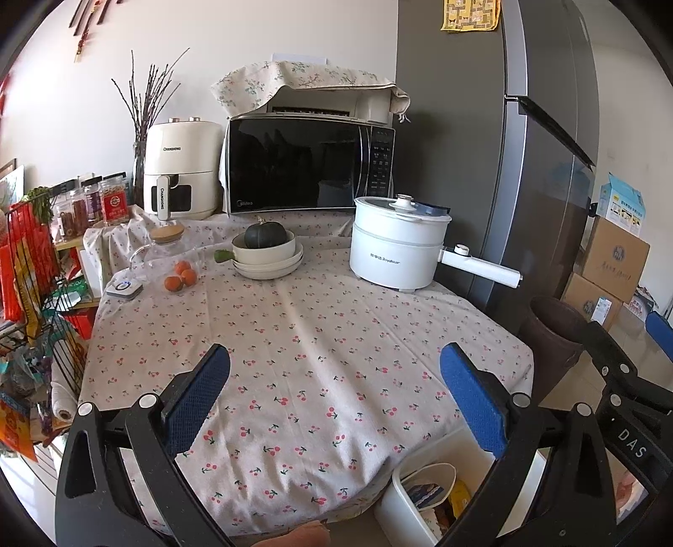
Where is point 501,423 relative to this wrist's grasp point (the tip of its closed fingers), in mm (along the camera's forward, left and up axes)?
(-72, -52, -11)

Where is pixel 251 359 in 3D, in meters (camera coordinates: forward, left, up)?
(0.354, 0.124, -0.125)

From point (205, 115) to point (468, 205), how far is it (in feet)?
2.909

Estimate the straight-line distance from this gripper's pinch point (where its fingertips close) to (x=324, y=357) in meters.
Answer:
0.242

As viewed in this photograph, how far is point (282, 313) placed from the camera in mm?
468

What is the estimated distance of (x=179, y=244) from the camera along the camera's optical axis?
0.588 meters

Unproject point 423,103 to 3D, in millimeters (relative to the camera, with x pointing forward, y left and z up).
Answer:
(712, -301, 587)

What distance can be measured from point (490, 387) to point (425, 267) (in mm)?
499

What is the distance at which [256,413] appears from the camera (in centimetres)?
27.3

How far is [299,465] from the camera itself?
0.217m

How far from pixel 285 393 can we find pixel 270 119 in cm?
57.1

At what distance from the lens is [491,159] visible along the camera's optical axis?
532mm

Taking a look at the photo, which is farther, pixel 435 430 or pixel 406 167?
pixel 406 167

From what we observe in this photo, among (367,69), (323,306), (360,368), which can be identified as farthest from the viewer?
(367,69)

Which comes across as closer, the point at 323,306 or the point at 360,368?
the point at 360,368

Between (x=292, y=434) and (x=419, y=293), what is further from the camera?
(x=419, y=293)

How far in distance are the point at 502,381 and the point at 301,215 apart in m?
0.616

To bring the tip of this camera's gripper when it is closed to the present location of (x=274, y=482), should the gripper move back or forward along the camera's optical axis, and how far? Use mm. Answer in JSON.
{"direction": "forward", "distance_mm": 65}

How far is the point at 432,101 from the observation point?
26.43 inches

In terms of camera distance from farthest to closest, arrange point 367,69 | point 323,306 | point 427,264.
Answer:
point 367,69
point 427,264
point 323,306

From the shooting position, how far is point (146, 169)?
54.6 centimetres

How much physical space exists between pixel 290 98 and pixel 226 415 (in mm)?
704

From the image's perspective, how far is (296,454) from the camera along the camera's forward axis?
23.0 cm

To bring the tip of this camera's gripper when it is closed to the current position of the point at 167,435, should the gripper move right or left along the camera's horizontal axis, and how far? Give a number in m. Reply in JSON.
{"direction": "left", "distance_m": 0.053}

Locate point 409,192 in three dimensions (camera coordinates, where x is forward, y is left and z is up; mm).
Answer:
(887, -267, 299)

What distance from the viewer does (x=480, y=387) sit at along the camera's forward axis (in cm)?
7.5

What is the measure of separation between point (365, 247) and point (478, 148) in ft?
1.396
